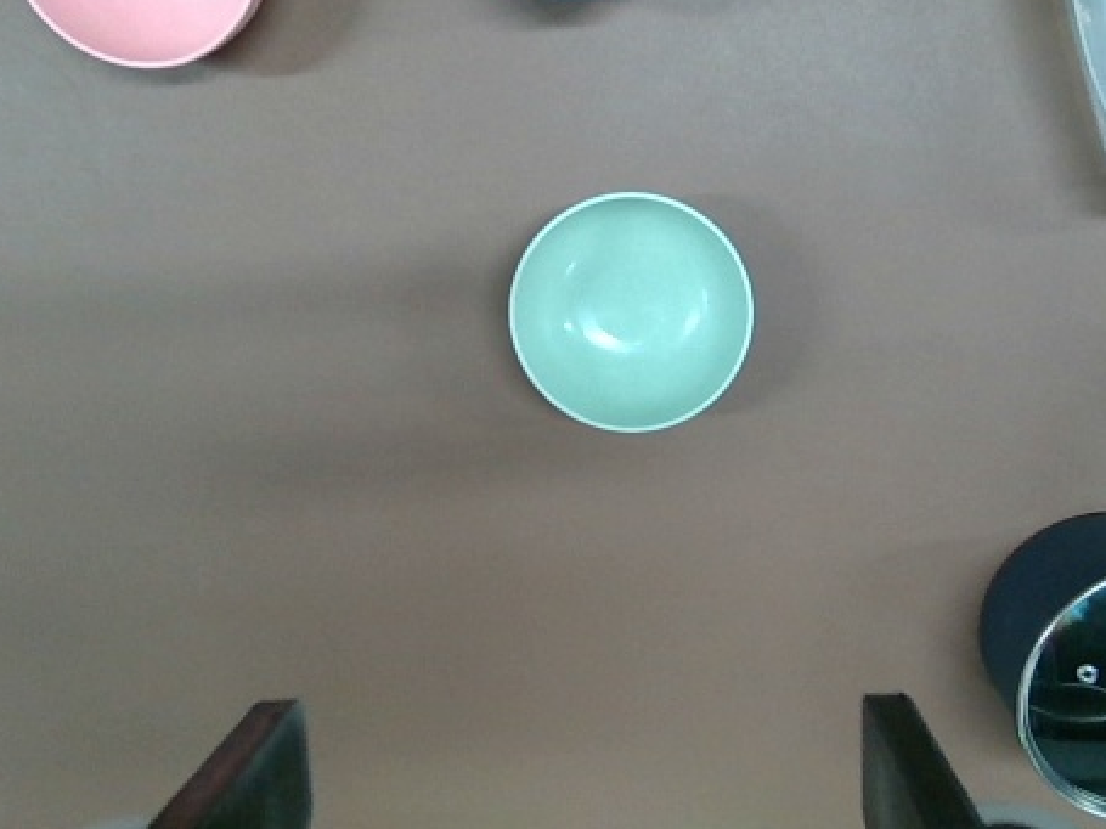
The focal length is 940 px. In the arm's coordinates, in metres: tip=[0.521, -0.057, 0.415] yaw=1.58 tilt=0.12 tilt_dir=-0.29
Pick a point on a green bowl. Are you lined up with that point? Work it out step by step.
Green bowl: at (630, 295)
Going straight down, the gripper lands at: (649, 308)
Offset right in the picture ~ -0.011 m
Offset up in the picture ~ 0.008 m
Picture right, in the arm's axes = (cos(yaw), sin(yaw)) = (cos(1.58), sin(1.58)) = (-0.009, 1.000)
Picture up, in the arm's axes = (-sin(yaw), cos(yaw)) = (-1.000, -0.009)
Move = offset right * picture right + offset up * picture up = -0.011 * (-0.009, 1.000) + 0.008 * (-1.000, -0.009) = (-0.008, -0.011) m
Target = tip + move = (0.521, -0.057) + (-0.008, -0.011) = (0.513, -0.068) m
Distance to move = sqrt((-0.008)**2 + (-0.011)**2) = 0.014 m
Lined up (within 0.02 m)? 0.014 < 0.02, so yes
